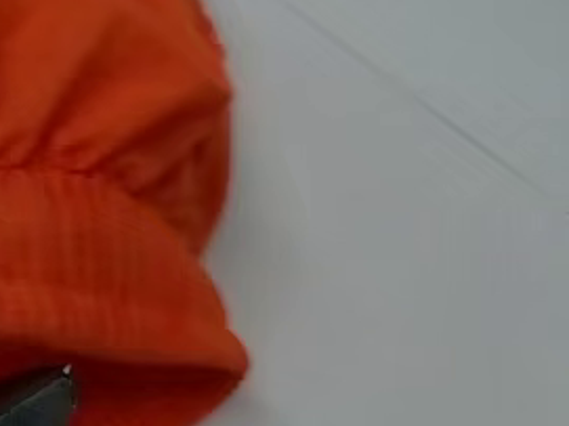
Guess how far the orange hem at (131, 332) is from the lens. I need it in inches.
4.6 inches

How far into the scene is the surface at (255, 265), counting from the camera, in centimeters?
17.5 centimeters

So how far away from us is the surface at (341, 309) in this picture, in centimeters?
17.9 centimeters

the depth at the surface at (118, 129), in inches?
5.0 inches

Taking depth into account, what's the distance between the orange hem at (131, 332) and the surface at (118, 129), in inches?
1.2 inches

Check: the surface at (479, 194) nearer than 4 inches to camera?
nope

